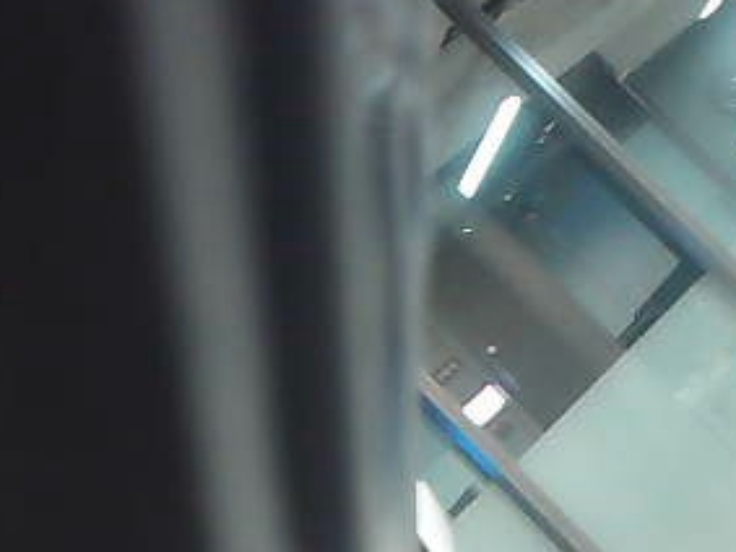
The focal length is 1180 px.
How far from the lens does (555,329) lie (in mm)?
3661

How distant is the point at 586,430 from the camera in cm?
351.9

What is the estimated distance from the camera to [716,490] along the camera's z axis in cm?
347.2

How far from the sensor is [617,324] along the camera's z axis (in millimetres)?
3677

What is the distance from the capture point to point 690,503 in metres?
3.451

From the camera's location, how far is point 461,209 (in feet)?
12.475

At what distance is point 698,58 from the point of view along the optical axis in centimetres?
408.5

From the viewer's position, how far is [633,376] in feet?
11.804

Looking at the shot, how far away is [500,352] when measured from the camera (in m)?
3.622
